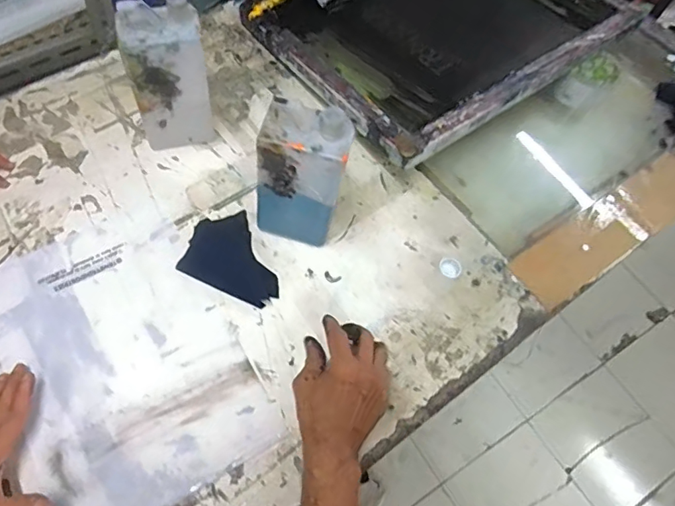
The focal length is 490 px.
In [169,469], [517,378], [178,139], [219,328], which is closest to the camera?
[169,469]

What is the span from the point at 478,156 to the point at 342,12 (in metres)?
0.333

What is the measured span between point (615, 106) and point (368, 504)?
92.1 cm

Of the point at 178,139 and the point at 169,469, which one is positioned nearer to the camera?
the point at 169,469

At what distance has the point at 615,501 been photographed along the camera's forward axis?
1303 millimetres

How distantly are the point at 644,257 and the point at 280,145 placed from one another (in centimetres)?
143.9

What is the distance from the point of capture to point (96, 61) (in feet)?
2.387

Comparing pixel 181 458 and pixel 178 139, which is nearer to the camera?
pixel 181 458

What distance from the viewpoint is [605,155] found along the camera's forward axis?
787 millimetres

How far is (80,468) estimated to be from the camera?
49.3 cm

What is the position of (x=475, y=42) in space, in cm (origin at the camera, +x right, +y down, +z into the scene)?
(21.5, -33.7, 80.1)

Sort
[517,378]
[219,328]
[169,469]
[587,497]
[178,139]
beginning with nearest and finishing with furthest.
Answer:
[169,469], [219,328], [178,139], [587,497], [517,378]

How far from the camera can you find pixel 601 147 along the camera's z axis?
0.797 meters

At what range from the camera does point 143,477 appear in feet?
1.648

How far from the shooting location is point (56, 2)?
2.285 feet

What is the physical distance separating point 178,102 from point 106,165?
147 millimetres

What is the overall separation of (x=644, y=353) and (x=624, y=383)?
4.01 inches

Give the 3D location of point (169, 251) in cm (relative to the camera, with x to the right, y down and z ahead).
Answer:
(-21.9, -0.2, 61.3)

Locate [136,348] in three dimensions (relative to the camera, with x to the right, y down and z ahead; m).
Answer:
(-0.237, 0.112, 0.555)

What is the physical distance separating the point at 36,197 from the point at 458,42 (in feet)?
2.215

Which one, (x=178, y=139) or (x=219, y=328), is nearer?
(x=219, y=328)

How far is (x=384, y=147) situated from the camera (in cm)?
65.3

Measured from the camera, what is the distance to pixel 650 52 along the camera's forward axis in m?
0.866
